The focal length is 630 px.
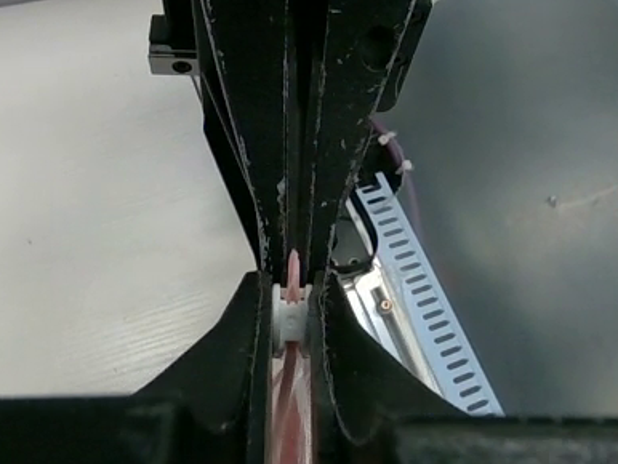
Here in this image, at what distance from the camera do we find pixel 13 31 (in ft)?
1.839

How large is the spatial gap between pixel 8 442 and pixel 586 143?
645 millimetres

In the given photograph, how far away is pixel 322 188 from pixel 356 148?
1.2 cm

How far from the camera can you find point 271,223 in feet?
0.477

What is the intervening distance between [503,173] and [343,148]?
466mm

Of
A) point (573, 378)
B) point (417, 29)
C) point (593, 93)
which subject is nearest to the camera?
point (417, 29)

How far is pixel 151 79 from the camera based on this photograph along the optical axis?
0.561 meters

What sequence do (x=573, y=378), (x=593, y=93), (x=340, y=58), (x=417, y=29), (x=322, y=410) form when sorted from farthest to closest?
(x=593, y=93) → (x=573, y=378) → (x=417, y=29) → (x=340, y=58) → (x=322, y=410)

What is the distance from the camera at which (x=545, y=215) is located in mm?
562

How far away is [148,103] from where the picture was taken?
0.549 m

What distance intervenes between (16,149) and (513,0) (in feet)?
1.723

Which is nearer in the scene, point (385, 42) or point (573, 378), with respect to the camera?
point (385, 42)

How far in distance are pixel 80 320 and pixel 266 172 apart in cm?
36.5

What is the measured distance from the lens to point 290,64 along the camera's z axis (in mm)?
135

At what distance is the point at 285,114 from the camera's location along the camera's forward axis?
137 millimetres

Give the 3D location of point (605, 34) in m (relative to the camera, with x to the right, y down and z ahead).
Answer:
(0.319, -0.213, 0.672)

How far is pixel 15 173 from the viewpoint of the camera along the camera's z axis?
50.1 centimetres

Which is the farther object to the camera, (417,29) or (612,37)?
(612,37)

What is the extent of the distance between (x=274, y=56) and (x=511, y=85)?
543mm

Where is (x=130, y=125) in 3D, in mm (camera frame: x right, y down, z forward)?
(-156, -93, 537)

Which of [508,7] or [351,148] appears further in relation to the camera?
[508,7]

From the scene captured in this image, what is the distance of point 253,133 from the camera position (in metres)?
0.139

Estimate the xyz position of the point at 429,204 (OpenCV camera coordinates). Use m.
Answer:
(0.105, -0.025, 0.549)
